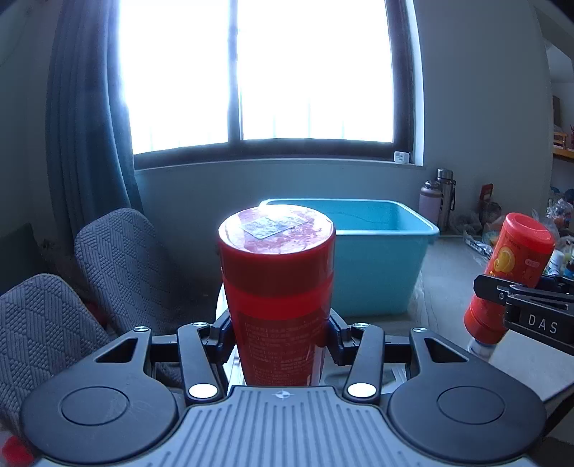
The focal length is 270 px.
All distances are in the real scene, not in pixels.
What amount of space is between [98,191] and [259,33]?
0.902 meters

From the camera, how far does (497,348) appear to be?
353mm

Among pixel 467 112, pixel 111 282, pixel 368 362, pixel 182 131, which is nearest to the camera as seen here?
pixel 368 362

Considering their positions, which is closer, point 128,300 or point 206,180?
point 128,300

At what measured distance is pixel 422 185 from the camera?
0.911 m

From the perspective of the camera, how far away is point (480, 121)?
0.784 metres

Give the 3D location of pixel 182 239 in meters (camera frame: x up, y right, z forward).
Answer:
(0.038, -0.419, 1.054)

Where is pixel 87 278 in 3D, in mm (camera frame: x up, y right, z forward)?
(-74, -509, 560)

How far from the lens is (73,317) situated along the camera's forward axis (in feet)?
1.544

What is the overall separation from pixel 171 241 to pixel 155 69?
0.805 metres

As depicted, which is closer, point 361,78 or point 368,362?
point 368,362

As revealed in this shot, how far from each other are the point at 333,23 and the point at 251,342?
1248 mm

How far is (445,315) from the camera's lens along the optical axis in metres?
0.463

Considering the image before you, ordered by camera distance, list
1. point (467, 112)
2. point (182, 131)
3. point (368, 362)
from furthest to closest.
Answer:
point (182, 131), point (467, 112), point (368, 362)

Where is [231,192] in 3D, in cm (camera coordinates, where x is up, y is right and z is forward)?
(20.7, -19.8, 97.3)

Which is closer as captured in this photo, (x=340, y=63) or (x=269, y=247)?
(x=269, y=247)

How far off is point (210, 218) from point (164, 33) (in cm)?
92.0

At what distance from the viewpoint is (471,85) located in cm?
73.5

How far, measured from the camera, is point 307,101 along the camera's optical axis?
98.9 centimetres

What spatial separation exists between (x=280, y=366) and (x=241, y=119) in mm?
1073

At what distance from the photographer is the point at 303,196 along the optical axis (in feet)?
3.174

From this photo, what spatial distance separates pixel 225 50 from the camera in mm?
856

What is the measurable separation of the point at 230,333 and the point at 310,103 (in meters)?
1.091
